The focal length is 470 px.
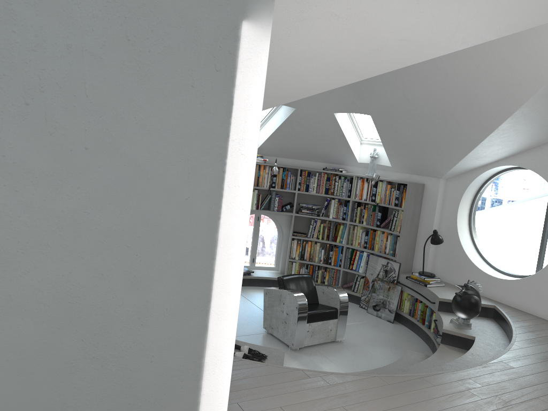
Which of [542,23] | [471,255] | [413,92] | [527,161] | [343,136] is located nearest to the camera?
[542,23]

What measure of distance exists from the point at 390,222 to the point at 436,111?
2.23 metres

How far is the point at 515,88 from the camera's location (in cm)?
438

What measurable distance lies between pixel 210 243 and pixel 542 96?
362 centimetres

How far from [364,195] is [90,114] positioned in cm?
600

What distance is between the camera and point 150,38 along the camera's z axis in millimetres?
2029

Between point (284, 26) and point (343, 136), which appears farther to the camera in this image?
point (343, 136)

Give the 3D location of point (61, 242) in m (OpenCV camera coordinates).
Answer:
(-0.88, 0.21, 1.96)

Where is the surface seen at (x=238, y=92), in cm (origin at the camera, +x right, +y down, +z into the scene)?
(-17, -47, 227)

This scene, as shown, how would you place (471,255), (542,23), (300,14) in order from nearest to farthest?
(300,14) < (542,23) < (471,255)

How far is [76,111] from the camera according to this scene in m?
1.92

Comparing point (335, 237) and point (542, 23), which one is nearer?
point (542, 23)

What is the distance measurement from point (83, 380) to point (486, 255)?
22693 mm

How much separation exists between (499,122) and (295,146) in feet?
11.3

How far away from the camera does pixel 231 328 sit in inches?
95.9

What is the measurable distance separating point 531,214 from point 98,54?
2566 centimetres

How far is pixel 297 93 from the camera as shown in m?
3.85

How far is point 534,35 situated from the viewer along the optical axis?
374cm

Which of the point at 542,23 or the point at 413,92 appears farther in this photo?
the point at 413,92

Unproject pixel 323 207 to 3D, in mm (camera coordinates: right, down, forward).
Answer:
(816, 274, 7824)

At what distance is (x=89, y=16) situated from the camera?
6.23 ft

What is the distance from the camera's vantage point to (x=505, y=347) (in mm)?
5048

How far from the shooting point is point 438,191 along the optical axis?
22.7 feet
